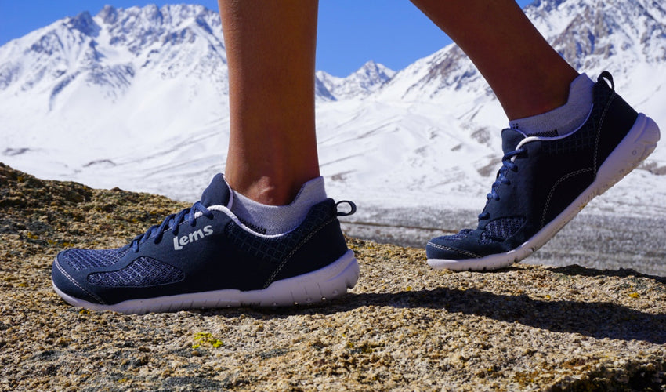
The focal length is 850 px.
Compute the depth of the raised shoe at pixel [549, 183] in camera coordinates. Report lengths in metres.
0.852 metres
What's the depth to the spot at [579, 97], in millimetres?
843 millimetres
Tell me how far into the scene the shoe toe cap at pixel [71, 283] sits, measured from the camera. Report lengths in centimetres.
77.3 centimetres
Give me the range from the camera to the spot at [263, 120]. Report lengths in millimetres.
742 millimetres
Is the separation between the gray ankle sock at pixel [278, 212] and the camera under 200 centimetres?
yes
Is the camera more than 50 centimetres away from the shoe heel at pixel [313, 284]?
yes
